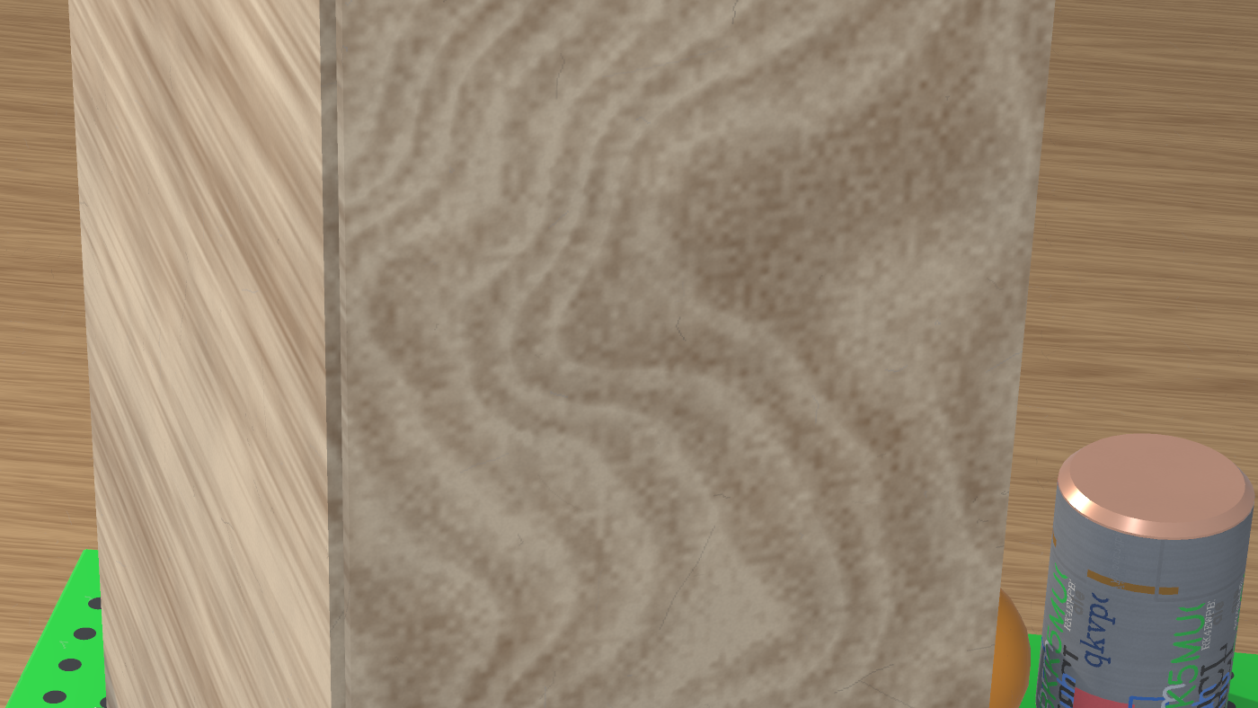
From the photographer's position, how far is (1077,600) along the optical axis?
130.4cm

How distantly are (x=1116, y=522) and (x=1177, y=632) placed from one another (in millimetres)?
52

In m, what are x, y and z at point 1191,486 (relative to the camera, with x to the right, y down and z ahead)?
(0.211, 0.050, 1.299)

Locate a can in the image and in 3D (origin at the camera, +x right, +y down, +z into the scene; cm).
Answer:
(1144,576), at (19.1, 8.3, 128.3)

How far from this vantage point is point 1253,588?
3.12 m

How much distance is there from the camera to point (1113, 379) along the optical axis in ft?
11.35

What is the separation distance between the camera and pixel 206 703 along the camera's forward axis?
97.5cm

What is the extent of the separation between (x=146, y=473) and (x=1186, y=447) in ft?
1.54

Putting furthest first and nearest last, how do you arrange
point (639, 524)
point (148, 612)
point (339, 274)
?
point (148, 612) > point (639, 524) > point (339, 274)

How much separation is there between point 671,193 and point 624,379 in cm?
4.7

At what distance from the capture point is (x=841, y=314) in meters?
0.80

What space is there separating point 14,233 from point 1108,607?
8.305ft

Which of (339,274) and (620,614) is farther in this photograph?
(620,614)

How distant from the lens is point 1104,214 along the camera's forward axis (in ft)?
12.43

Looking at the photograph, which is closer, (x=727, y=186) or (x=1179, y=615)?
(x=727, y=186)

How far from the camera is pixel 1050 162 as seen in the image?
12.798 feet

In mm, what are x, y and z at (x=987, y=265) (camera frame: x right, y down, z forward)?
(84, -21, 805)

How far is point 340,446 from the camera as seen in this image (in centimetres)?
77.7
